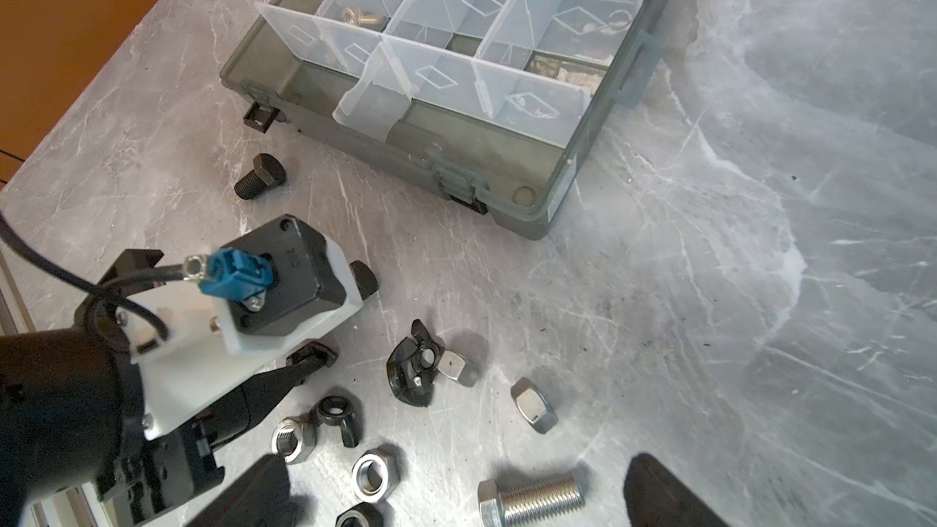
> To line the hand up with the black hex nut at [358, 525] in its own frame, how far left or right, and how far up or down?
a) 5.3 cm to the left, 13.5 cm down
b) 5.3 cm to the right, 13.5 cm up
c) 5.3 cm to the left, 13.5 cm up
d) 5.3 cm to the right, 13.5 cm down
a)
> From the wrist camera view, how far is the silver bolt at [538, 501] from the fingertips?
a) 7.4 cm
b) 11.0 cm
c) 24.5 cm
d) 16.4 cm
b)
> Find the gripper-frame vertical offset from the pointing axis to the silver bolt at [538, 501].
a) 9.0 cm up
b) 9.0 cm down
b)
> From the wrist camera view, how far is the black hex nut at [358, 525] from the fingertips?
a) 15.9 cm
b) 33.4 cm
a)
